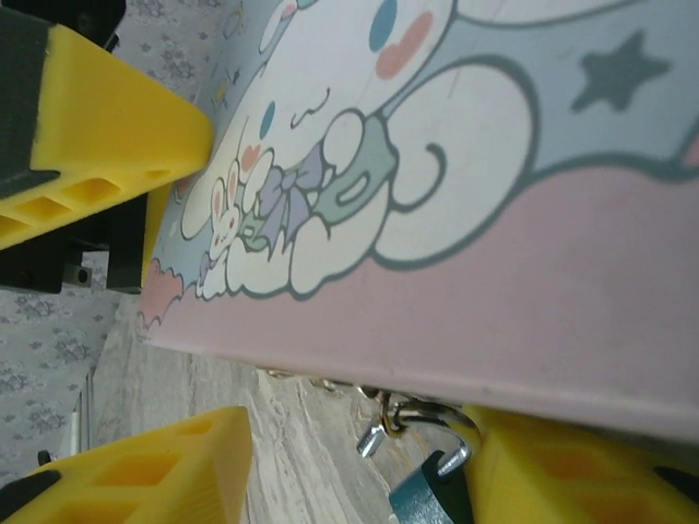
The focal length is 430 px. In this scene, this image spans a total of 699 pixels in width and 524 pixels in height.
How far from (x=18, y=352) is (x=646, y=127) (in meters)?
0.780

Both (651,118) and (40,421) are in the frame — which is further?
(40,421)

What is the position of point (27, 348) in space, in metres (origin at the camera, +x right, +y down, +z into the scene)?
(-0.472, 0.126, 0.616)

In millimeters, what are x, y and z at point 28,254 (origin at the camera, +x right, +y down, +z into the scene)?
(-111, -3, 146)

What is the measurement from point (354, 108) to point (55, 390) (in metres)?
0.772

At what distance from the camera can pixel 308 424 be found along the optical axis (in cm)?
17.0

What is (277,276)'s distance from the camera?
2.63 inches

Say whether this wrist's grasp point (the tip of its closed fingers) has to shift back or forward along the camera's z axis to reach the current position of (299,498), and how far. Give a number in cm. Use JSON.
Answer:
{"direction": "forward", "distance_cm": 6.8}

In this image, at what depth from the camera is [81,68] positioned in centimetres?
9.4

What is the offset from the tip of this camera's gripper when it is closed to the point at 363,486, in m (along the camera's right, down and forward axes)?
(0.003, 0.037, 0.044)

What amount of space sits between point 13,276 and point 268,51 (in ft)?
0.380

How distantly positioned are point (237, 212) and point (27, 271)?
0.106m

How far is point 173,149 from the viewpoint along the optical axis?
105mm

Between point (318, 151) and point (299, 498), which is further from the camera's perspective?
point (299, 498)

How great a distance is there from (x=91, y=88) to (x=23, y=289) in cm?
8.8

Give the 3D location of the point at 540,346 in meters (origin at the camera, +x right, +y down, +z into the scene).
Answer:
(0.015, 0.007, 0.034)

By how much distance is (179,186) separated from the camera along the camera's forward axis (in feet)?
0.422

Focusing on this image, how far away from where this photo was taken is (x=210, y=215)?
100 millimetres

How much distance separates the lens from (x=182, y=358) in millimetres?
316

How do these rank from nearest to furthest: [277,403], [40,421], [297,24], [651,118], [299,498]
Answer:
[651,118] → [297,24] → [299,498] → [277,403] → [40,421]

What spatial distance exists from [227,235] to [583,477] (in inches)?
2.97

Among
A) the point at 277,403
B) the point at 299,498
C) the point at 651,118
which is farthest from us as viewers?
the point at 277,403

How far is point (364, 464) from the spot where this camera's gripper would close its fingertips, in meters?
0.056

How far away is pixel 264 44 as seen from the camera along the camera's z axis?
0.101 metres

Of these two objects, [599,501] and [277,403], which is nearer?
[599,501]

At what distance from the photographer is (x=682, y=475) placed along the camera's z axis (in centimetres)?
6.1

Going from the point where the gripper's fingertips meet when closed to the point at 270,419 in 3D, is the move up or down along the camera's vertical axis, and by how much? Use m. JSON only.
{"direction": "down", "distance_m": 0.036}
